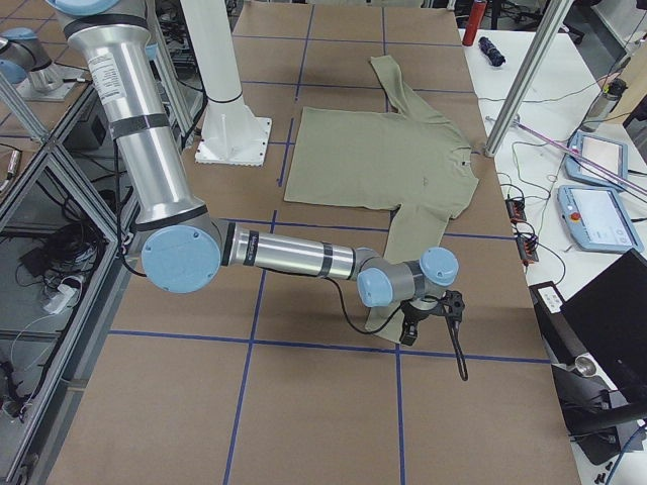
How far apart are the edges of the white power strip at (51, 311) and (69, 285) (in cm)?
15.5
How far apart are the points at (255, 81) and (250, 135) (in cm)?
42.7
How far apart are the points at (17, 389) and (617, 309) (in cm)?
220.7
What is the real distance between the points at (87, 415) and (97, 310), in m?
1.22
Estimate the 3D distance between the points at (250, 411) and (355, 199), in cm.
75.2
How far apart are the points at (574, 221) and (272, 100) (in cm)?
128.8
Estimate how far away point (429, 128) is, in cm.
152.5
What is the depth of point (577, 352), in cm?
104.3
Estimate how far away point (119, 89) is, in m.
0.55
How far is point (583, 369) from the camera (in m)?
1.06
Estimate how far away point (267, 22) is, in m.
2.05
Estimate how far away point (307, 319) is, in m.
1.06
